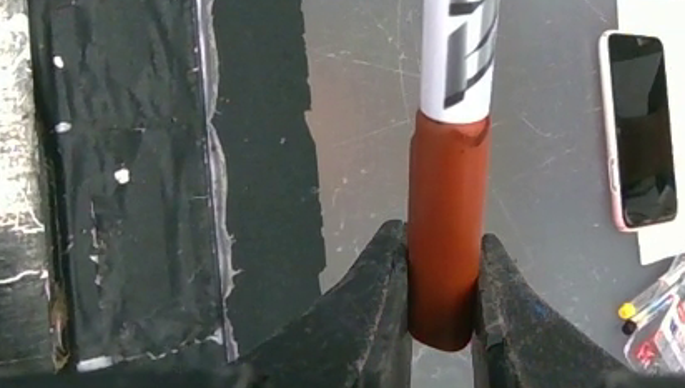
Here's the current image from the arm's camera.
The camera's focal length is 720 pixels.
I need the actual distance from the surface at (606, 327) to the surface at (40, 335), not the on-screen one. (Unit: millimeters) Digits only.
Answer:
373
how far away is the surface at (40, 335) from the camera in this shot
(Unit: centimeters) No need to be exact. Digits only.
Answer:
30
